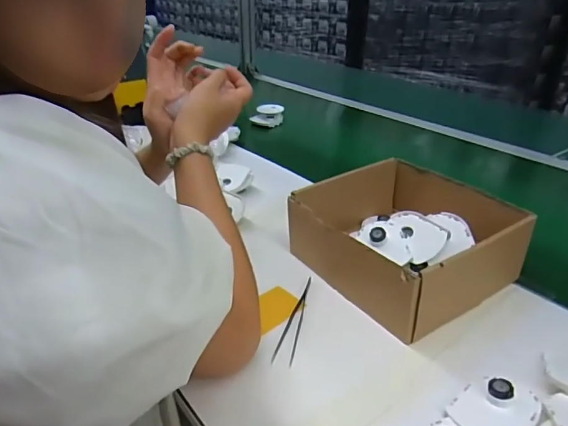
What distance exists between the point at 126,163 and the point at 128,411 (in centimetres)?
16.6

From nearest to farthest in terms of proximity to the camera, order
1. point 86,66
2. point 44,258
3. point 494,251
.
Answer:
point 44,258 < point 86,66 < point 494,251

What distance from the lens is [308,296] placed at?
20.96 inches

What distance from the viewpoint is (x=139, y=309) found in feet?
0.943

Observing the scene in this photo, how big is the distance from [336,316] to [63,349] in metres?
0.304

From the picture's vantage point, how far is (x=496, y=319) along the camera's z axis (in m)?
0.497

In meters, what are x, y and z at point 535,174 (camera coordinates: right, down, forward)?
(1.232, -0.187, 2.291)

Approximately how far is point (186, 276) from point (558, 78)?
7.914 feet

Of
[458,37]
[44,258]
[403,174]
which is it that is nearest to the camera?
[44,258]

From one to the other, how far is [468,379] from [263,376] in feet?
0.608

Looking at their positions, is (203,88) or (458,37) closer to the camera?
(203,88)

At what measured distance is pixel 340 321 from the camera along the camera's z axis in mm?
498

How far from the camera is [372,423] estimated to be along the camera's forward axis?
390 mm

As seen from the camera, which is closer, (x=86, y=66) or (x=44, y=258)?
(x=44, y=258)

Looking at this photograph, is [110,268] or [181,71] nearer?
[110,268]

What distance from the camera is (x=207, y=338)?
0.314 m

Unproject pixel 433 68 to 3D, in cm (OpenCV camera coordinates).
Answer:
(84.0, -81.3, 262.4)

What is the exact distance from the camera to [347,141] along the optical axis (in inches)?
115.35

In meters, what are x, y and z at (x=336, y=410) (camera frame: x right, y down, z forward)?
(0.046, 0.172, 0.404)

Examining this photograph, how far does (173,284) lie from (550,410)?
0.317m

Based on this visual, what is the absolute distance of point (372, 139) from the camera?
2.893 metres

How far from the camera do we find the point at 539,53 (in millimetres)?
2197

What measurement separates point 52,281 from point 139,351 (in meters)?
0.070
